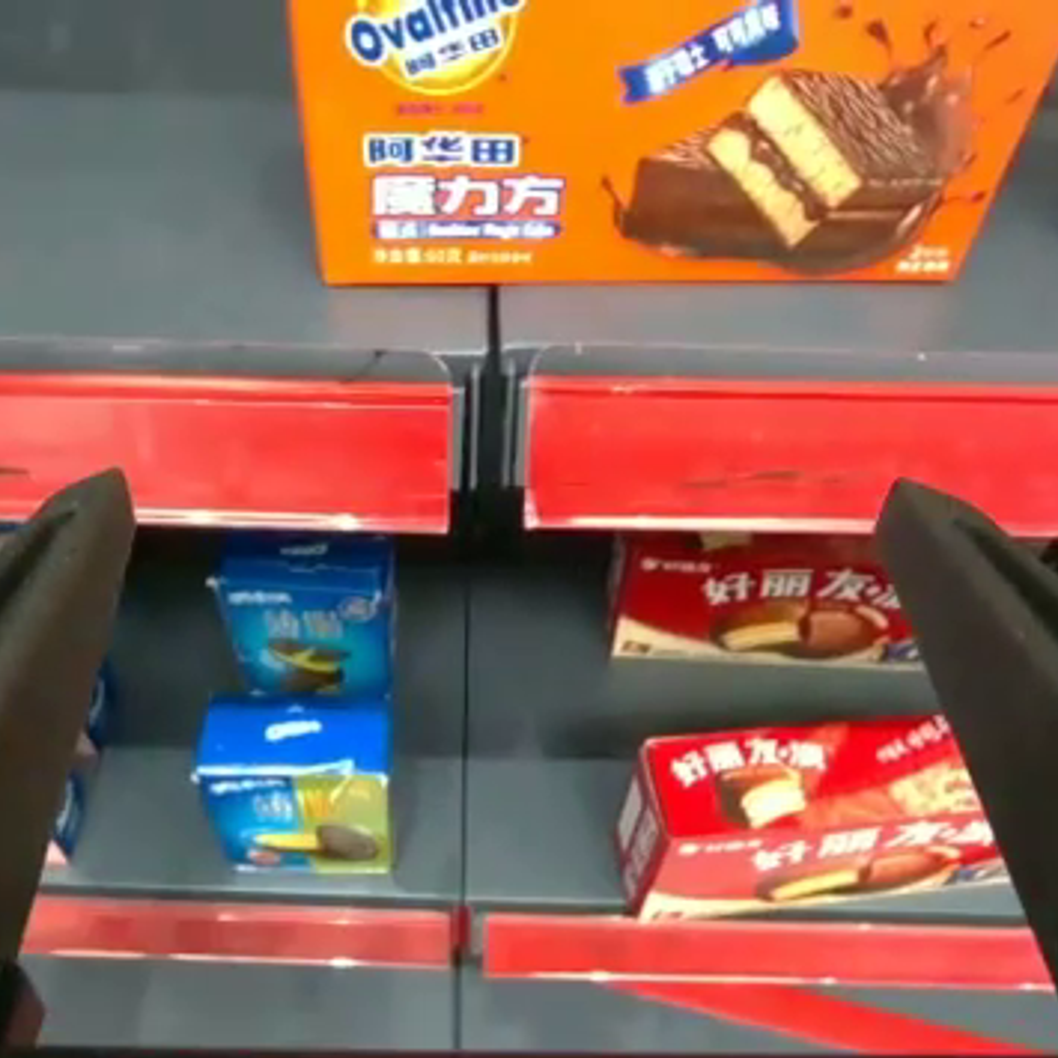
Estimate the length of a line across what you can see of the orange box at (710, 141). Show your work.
Actual size ≈ 17.1 cm
Opposite edges: (305, 141), (1017, 141)
Size in the image = 1017 - 305 = 712 px
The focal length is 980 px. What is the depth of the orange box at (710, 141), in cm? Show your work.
Distance from the camera = focal length * actual size / size in the image = 980 * 17.1 / 712 = 23.5 cm
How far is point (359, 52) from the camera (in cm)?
22.1
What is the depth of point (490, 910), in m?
0.530
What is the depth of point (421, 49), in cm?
22.0
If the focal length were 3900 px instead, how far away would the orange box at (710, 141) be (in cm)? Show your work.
Distance from the camera = focal length * actual size / size in the image = 3900 * 17.1 / 712 = 93.7 cm
